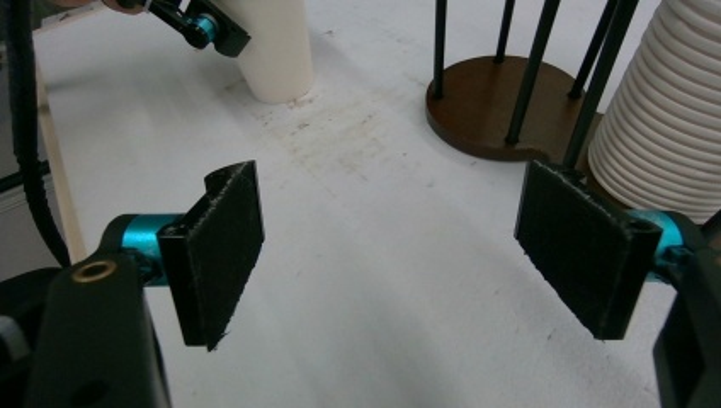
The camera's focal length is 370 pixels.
Guess how far the cup located at <278, 46> is from the lens. Measure in cm. Leave out the unit. 26
Which object has the greater depth, point <266, 153> or point <124, 34>? point <124, 34>
Depth estimate for point <601, 138>, please. Measure in cm. Leave out the unit. 19
